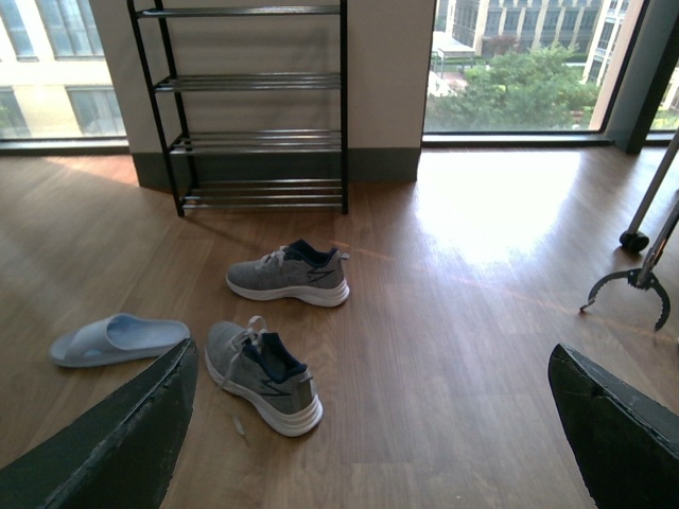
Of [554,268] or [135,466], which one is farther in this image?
[554,268]

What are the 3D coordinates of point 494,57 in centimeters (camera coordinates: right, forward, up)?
(60.6, 164.0, 79.0)

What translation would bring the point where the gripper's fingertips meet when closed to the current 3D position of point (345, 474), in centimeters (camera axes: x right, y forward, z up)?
(0.0, 50.5, -28.8)

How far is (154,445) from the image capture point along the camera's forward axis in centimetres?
8.0

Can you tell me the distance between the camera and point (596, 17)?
1561 mm

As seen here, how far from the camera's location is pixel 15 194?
4.660ft

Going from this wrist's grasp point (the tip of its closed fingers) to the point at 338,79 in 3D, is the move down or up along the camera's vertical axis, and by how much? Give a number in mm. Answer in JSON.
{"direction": "up", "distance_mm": 527}

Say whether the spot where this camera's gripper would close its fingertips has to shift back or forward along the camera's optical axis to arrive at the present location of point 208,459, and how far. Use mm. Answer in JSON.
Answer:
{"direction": "forward", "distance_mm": 524}

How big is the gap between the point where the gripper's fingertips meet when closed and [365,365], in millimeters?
690

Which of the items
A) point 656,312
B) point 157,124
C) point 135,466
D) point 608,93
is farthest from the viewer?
point 608,93

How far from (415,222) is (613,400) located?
3.791 feet

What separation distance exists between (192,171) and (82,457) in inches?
56.37

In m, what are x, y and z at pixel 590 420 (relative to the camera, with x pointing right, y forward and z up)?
(0.050, 0.084, -0.032)

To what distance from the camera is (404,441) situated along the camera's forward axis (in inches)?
25.32

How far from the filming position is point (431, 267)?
1019mm

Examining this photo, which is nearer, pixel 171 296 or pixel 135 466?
pixel 135 466

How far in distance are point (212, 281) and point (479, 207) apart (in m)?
0.805

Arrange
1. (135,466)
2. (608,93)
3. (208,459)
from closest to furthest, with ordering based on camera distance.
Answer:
(135,466), (208,459), (608,93)

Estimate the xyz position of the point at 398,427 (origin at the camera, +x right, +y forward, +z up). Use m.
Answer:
(0.092, 0.662, -0.265)

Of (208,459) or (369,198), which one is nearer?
(208,459)

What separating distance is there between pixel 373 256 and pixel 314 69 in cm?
56.4

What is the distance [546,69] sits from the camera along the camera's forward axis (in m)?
1.664

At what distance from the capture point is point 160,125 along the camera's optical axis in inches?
46.45

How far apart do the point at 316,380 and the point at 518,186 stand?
3.373 feet

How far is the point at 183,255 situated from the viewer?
1.075 meters

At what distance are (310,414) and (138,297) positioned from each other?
0.525 meters

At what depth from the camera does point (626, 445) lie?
0.075 m
